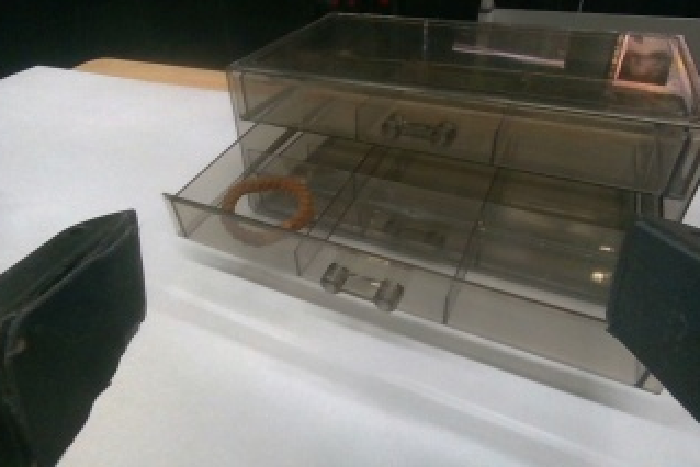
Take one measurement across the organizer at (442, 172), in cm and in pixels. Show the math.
True size ≈ 23.3 cm
Edge pixels: (231, 88), (680, 218)
Size in pixels = √((680 − 231)² + (218 − 88)²) = 467 px
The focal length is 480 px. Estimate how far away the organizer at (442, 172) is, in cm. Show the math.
Distance from the camera = focal length × true size ÷ size in pixels = 480 × 23.3 ÷ 467 = 23.9 cm
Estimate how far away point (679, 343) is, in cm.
7.5
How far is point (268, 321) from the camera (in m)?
0.252
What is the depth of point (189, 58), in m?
1.543
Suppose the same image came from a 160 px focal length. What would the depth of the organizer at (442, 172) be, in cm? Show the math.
Distance from the camera = focal length × true size ÷ size in pixels = 160 × 23.3 ÷ 467 = 8.0 cm
